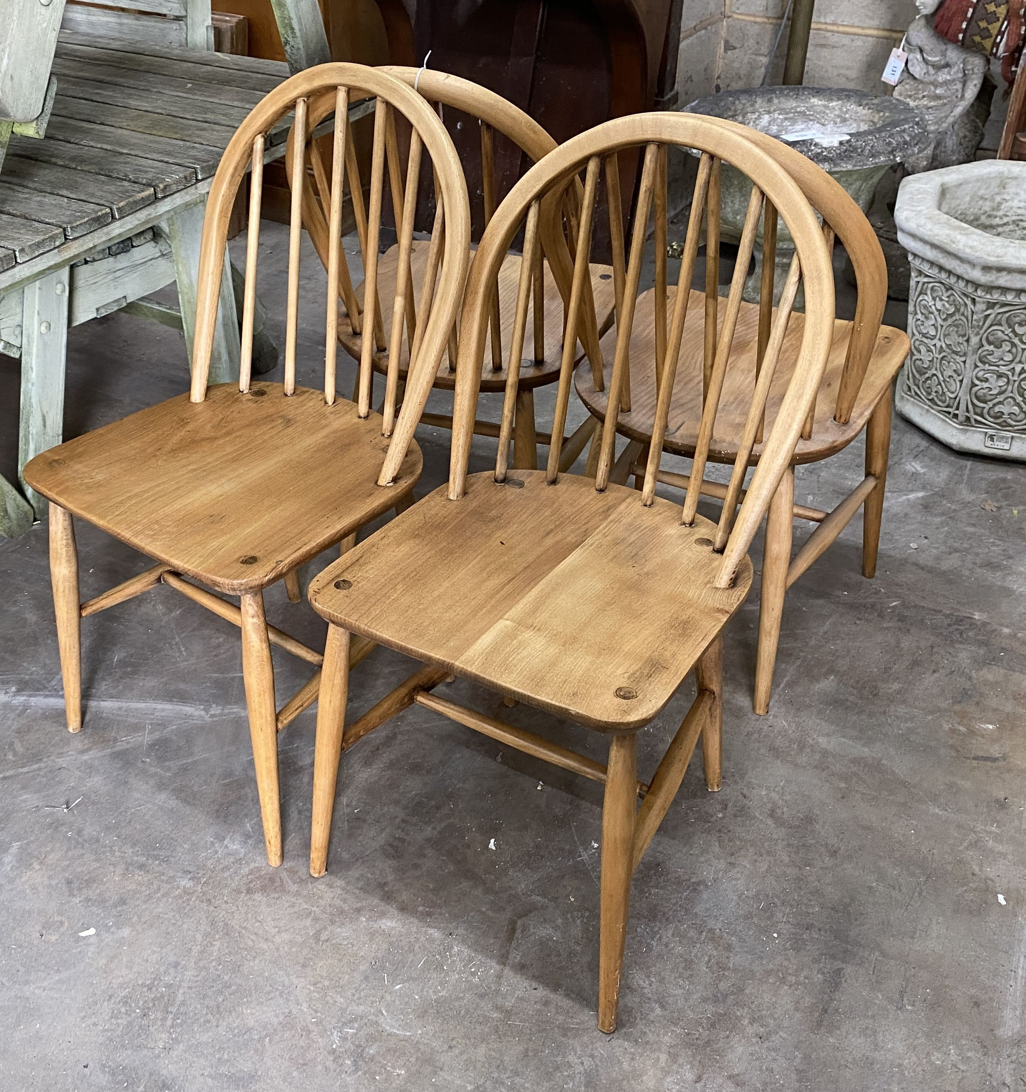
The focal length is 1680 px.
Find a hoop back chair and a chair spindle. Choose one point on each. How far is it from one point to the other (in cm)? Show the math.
Hoop back chair: at (571, 539), depth ≈ 163.4 cm
Chair spindle: at (625, 317), depth ≈ 164.3 cm
Gap across the image ≈ 22.4 cm
Depth gap = 164.3 - 163.4 = 0.9 cm
Straight-line distance = sqrt(gap across the image^2 + depth gap^2) = sqrt(22.4^2 + 0.9^2) = 22.4 cm
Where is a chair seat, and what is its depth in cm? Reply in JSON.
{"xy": [543, 592], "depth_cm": 156.3}
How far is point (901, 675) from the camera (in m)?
2.031
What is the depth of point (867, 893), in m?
1.741
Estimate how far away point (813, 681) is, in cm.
202.5
